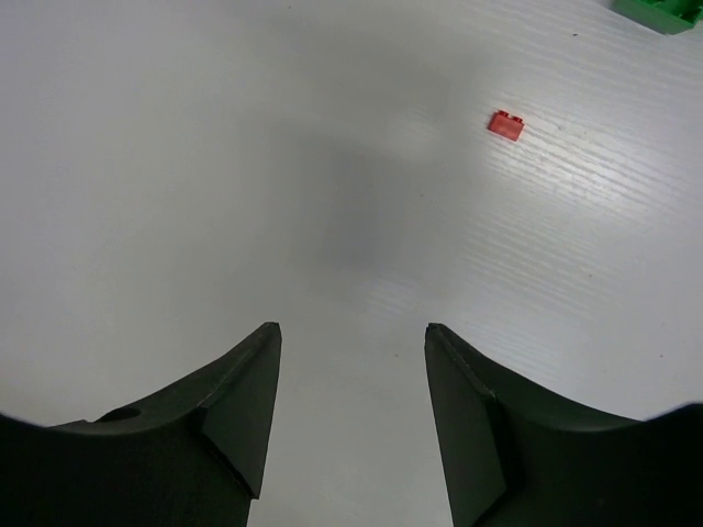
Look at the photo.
From the camera, which is not to the left of the other, the tiny red lego near (x=506, y=125) or the small green plastic brick near (x=679, y=19)?
the small green plastic brick
If the arm reached for the image centre instead of the tiny red lego near (x=506, y=125), which way would it be off from the tiny red lego near (x=506, y=125), right or left?
left
